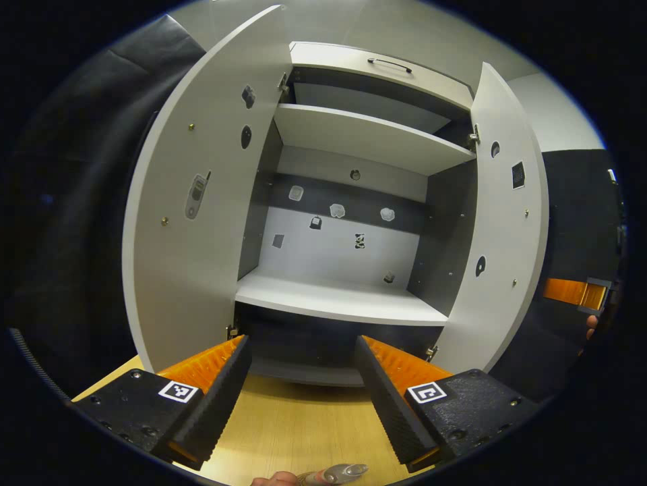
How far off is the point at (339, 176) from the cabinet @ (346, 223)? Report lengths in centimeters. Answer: 16.3
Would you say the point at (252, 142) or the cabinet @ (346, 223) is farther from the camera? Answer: cabinet @ (346, 223)
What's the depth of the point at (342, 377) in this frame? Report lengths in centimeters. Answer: 38.8
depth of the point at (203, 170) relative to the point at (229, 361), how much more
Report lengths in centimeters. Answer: 8.9
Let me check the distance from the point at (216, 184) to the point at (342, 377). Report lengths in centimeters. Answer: 47.9
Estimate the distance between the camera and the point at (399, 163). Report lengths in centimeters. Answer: 60.0
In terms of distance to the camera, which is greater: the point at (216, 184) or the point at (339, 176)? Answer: point at (339, 176)
